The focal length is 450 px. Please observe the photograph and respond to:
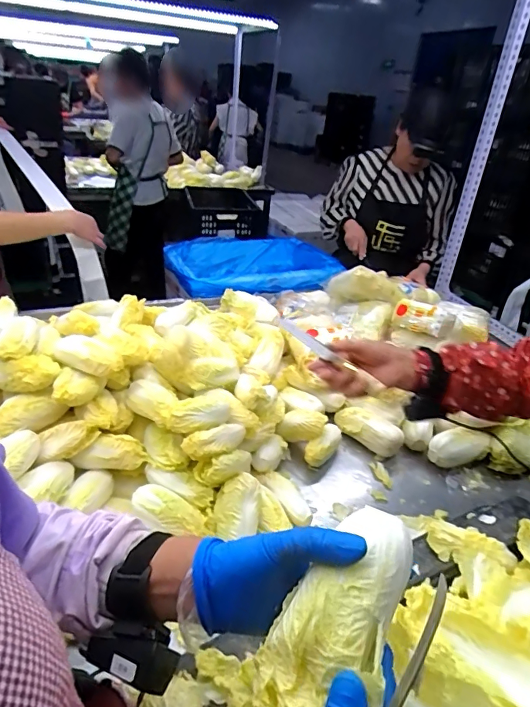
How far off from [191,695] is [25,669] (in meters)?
0.266

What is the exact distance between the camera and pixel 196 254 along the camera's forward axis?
6.786 ft

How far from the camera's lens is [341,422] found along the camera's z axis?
101.2 cm

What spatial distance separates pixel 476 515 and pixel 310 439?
350 millimetres

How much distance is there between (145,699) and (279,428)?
0.578 metres

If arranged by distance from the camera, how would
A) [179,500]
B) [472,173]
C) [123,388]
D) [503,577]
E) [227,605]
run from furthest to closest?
[472,173], [123,388], [179,500], [503,577], [227,605]

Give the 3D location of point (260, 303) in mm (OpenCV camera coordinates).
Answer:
(-13, -150, 1346)

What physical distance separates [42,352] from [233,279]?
92.6 centimetres

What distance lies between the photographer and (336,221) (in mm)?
1914

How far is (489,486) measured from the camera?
928 mm

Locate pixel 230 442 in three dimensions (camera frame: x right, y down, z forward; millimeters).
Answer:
(-58, 148, 746)

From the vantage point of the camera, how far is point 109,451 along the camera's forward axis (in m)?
0.741

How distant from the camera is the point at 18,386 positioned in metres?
0.733

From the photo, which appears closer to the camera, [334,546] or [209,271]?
[334,546]

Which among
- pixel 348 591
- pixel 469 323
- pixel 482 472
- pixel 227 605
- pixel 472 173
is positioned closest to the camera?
pixel 348 591

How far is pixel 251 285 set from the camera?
161.1 centimetres

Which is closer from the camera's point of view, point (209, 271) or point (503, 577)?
point (503, 577)

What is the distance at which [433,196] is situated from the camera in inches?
71.29

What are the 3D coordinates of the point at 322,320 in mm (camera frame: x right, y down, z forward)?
(147, -85, 1154)

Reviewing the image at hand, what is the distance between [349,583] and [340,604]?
14mm

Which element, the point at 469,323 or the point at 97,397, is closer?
the point at 97,397

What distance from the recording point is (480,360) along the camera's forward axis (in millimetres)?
733

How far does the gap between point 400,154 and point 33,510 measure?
5.890 feet
